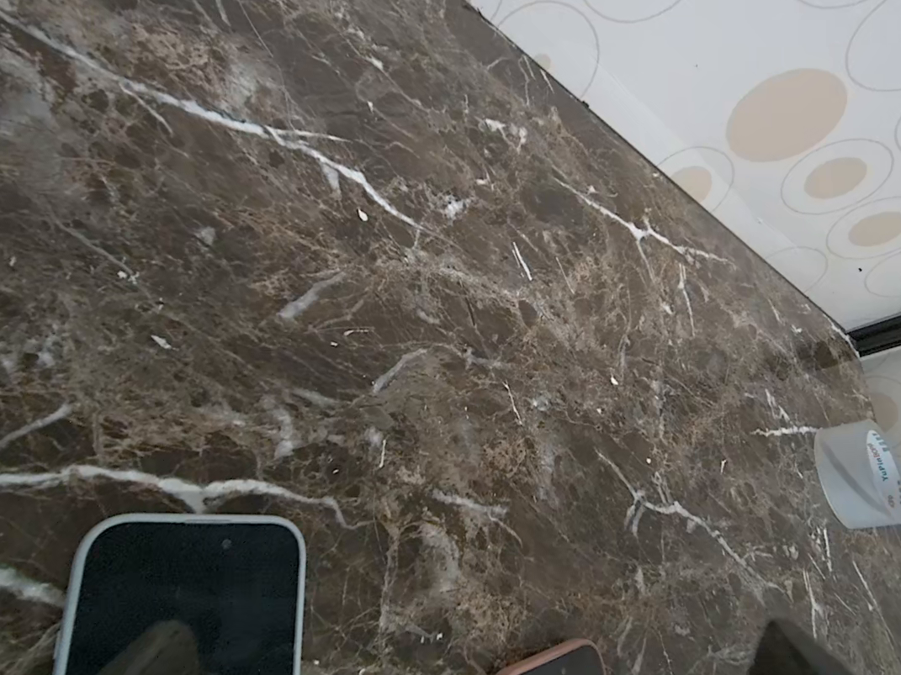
Query: Approach-axis distance from fingertips to the pink phone case at x=580, y=642, please. Tell me briefly.
Result: 130 mm in the pointing direction.
Query: Give me the side offset to the pink phone case at x=580, y=642, measured from the fingertips. Tell me briefly.
Result: 57 mm right or so.
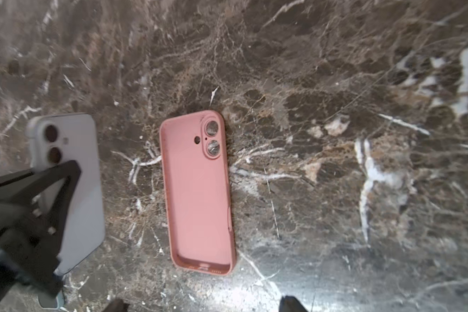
Query: Approach-axis distance from fingertips to the pink phone case at x=195, y=171, please. Tell me briefly.
Result: 157 mm in the pointing direction.
Query: Give me the side offset to the pink phone case at x=195, y=171, measured from the fingertips. Tell me briefly.
Result: 9 mm left or so.
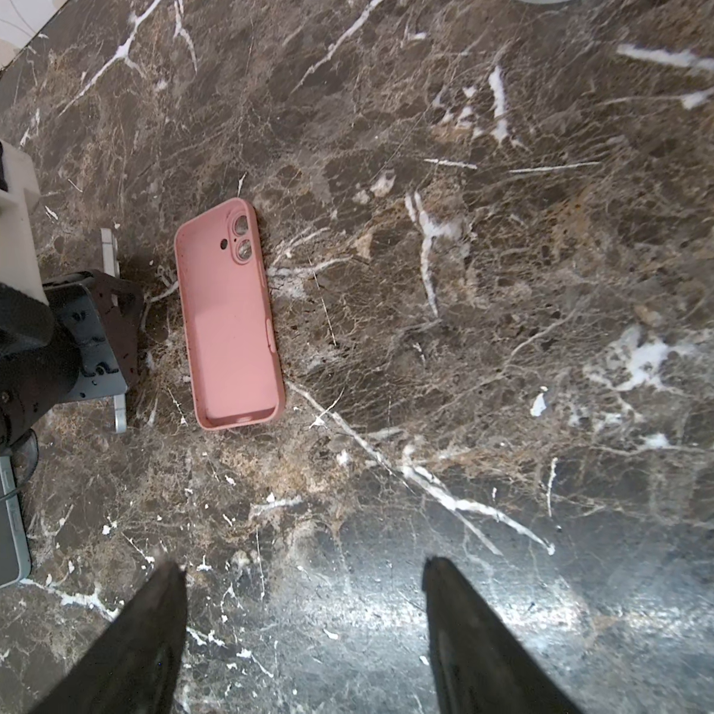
Query: Approach-axis distance from fingertips to the pink phone case at x=232, y=353, please. Tell me briefly.
Result: 199 mm in the pointing direction.
Query: Give me the side offset to the pink phone case at x=232, y=353, measured from the fingertips. Tell me briefly.
Result: 55 mm left or so.
